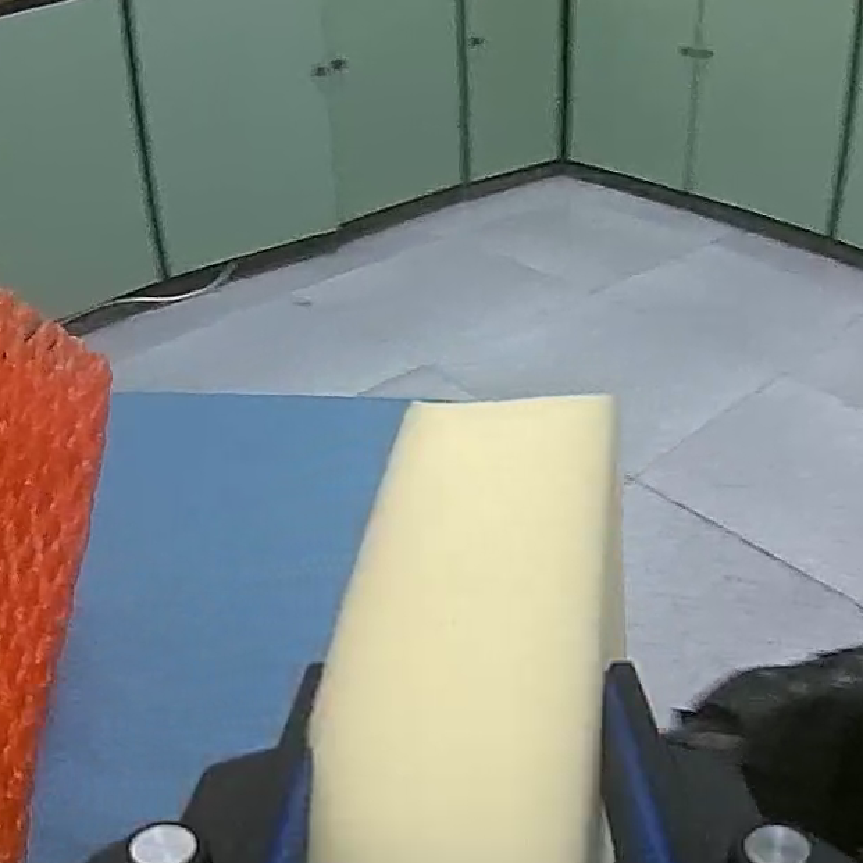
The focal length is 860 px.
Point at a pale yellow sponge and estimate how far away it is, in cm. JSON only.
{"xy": [456, 835], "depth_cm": 8.8}
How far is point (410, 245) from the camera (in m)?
2.10
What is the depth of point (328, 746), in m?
0.10
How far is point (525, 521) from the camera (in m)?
0.12
